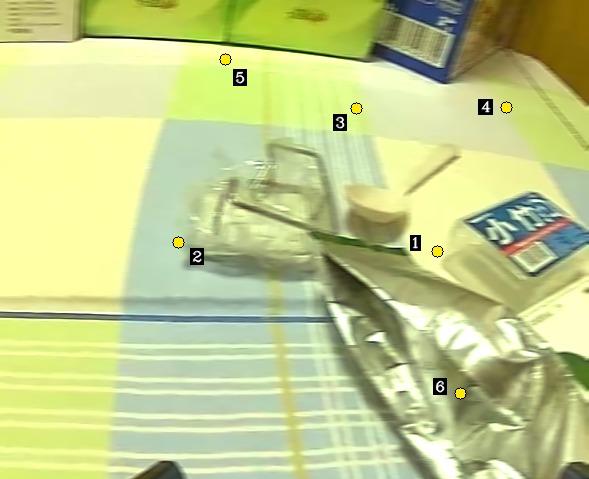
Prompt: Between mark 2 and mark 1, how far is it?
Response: 13.8 centimetres

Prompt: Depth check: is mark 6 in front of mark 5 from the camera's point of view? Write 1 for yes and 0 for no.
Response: 1

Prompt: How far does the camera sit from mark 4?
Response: 49.7 centimetres

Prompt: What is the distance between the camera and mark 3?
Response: 42.6 centimetres

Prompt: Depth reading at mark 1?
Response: 30.4 centimetres

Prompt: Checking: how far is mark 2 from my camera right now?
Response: 27.6 centimetres

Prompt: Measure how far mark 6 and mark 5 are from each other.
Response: 36.2 centimetres

